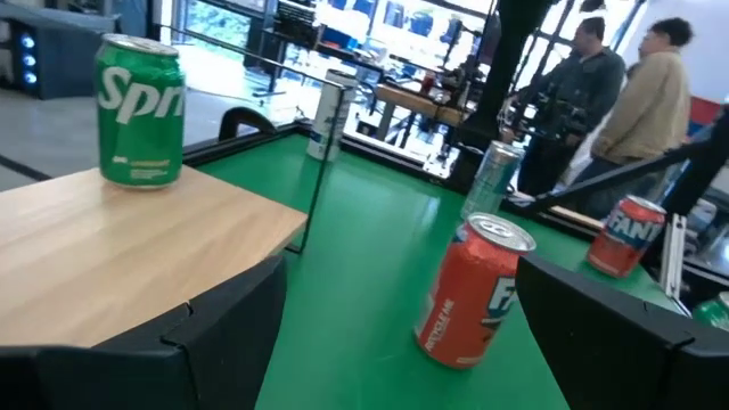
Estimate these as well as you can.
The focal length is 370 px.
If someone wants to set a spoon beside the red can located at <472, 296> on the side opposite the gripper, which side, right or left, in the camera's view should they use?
right
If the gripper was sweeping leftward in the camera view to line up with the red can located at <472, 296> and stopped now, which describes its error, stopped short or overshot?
overshot
